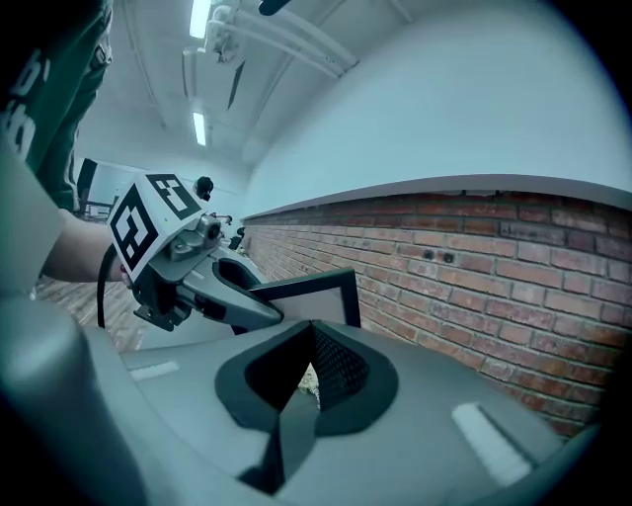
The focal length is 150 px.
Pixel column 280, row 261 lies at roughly 1.47 m from the camera.
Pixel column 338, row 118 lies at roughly 0.85 m from the camera.
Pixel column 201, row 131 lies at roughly 2.10 m from the camera.
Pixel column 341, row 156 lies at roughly 0.76 m from the camera.
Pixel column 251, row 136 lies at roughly 2.64 m from the camera.
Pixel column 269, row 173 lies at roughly 2.09 m from the camera.
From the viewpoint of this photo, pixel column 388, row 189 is 0.54 m away.
